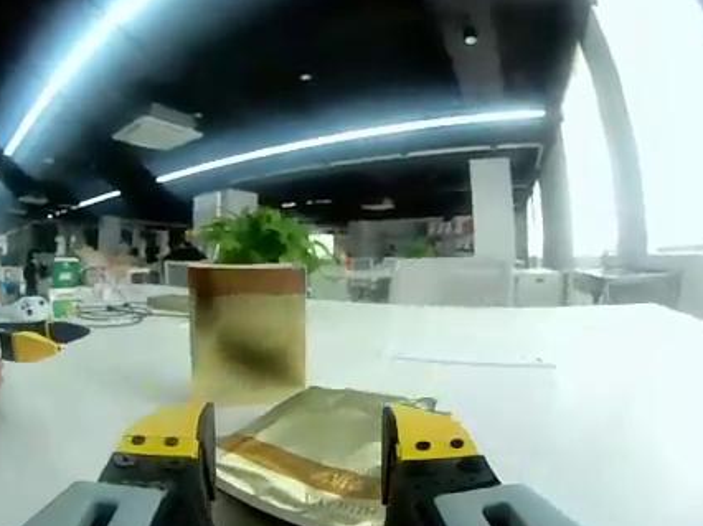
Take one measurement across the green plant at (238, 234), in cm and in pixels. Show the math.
True span ≈ 36.9 cm
Opposite edges: (195, 231), (317, 242)
Span in the image = √((317 - 195)² + (242 - 231)²) = 122 px
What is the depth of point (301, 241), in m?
0.985
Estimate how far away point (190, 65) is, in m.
2.884
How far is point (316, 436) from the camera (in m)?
0.208
